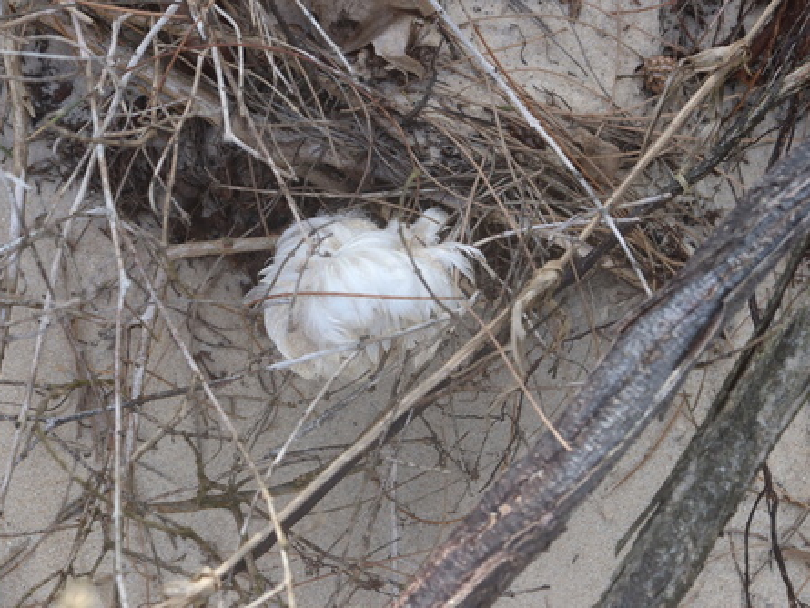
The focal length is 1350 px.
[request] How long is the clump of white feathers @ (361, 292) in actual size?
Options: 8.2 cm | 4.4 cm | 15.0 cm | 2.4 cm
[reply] 15.0 cm
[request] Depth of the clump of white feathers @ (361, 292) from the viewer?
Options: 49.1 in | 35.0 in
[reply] 35.0 in
